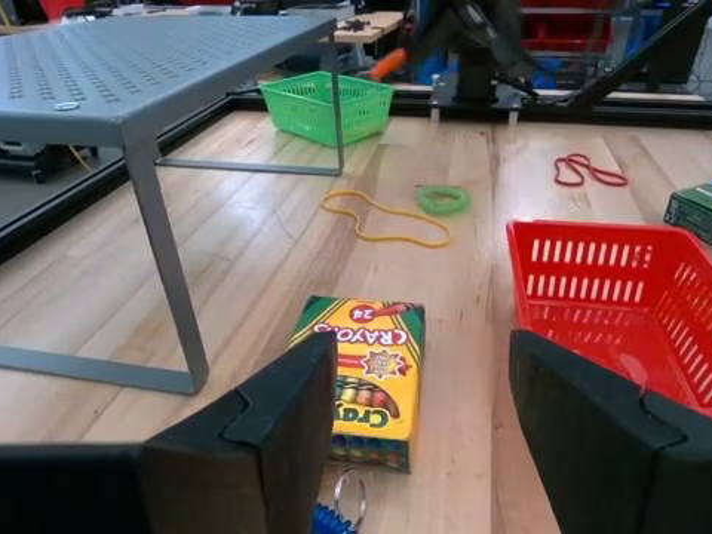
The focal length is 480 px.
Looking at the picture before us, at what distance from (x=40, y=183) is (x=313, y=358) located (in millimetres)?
3185

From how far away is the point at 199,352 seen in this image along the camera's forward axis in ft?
0.875

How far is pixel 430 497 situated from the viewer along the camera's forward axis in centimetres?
21.5

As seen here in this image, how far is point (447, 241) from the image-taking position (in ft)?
1.314

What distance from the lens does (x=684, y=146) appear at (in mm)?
563

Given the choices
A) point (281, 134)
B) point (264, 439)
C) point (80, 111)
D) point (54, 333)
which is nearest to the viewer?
point (264, 439)

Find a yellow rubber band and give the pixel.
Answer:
(381, 218)

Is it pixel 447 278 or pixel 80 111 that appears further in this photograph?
pixel 447 278

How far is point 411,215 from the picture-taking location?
1.447 feet

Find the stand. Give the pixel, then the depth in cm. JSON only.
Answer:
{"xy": [80, 74], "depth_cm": 25.9}

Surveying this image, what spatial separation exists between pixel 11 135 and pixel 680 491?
0.817 feet

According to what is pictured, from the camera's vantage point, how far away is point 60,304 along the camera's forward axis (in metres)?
0.355

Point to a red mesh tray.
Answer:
(653,321)

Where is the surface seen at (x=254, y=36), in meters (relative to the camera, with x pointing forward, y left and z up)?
(0.355, 0.074, 0.168)

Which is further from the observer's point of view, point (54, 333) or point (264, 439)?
point (54, 333)

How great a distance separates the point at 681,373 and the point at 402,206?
27.0cm

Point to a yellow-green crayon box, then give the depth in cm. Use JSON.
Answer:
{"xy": [367, 376], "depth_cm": 24.4}

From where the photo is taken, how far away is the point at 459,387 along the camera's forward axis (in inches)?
10.57

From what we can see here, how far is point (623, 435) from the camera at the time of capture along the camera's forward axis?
2.43 inches

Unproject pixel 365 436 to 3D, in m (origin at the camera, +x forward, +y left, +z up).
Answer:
(0.215, -0.005, -0.076)

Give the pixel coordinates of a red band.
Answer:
[589, 169]

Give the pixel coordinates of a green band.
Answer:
(444, 199)

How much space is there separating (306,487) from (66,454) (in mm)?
52
